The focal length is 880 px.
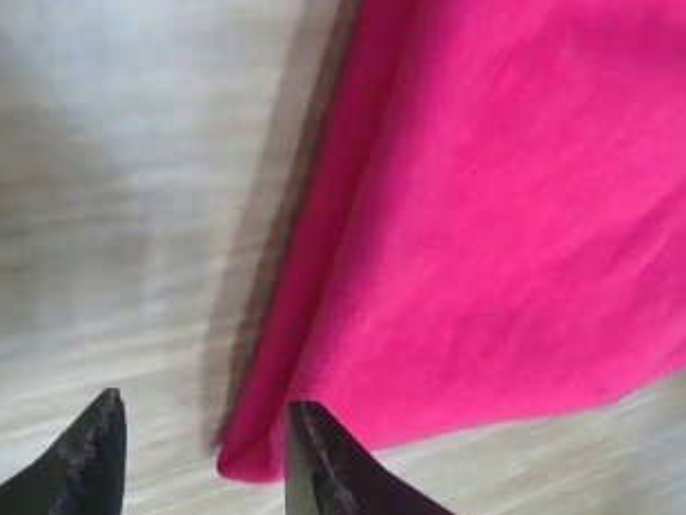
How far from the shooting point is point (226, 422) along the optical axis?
0.199 metres

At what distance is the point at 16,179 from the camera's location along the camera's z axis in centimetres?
13.3

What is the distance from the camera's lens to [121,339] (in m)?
0.166

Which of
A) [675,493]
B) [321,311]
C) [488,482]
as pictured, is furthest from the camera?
[675,493]

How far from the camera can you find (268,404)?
18.8cm

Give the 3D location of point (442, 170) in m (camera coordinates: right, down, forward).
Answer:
(0.017, -0.015, 0.160)

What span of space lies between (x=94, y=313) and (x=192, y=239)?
0.023 metres

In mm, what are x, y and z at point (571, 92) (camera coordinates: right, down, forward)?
(42, -30, 171)

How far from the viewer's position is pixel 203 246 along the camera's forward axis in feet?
0.541

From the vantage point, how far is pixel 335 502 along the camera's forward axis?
94 millimetres

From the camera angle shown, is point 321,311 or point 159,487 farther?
point 159,487

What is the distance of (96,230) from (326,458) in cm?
6.3

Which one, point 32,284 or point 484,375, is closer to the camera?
point 32,284

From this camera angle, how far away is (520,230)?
0.612 ft

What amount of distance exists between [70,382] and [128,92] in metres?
0.060

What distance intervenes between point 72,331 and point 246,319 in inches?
1.57

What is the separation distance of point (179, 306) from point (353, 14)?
6.3 centimetres

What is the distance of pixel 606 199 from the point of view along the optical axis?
199 millimetres

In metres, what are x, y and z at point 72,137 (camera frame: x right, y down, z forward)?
(-0.043, -0.019, 0.135)

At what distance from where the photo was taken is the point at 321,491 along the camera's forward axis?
0.324ft

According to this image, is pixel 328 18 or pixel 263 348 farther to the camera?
pixel 263 348

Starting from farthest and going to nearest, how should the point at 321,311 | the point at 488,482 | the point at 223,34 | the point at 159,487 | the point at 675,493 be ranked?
the point at 675,493, the point at 488,482, the point at 159,487, the point at 321,311, the point at 223,34
